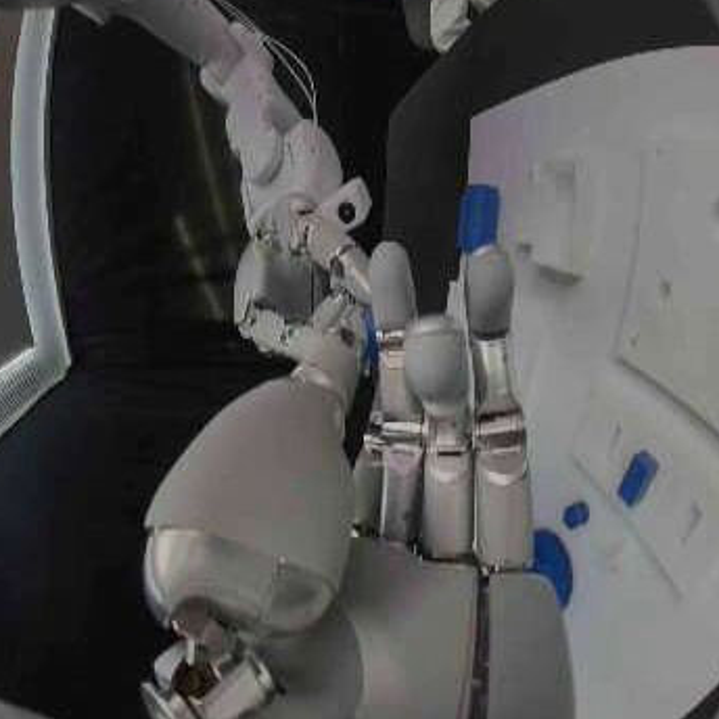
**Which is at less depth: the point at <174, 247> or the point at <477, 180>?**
The point at <477, 180> is nearer.

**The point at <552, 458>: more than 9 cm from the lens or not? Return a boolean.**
true

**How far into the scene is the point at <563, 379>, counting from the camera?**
I'd say 18.9 cm.

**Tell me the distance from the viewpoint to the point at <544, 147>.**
Depth: 18.5 cm.

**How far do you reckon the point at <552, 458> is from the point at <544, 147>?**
My estimate is 20.3 cm.

